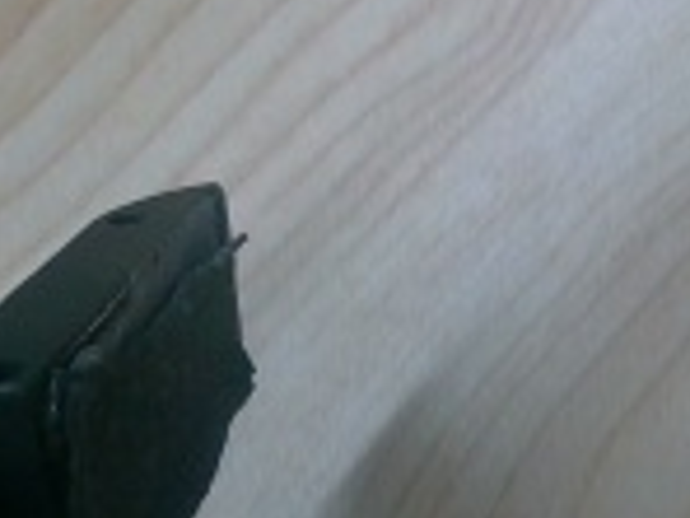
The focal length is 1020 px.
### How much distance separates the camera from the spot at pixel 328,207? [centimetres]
~13.3 cm

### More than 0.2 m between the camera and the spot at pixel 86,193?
No

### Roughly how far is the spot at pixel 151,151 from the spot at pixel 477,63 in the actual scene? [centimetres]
~4.6 cm

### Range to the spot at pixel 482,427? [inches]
~4.5 in

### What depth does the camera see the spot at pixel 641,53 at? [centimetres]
~12.8 cm

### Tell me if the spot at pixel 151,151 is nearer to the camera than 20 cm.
Yes

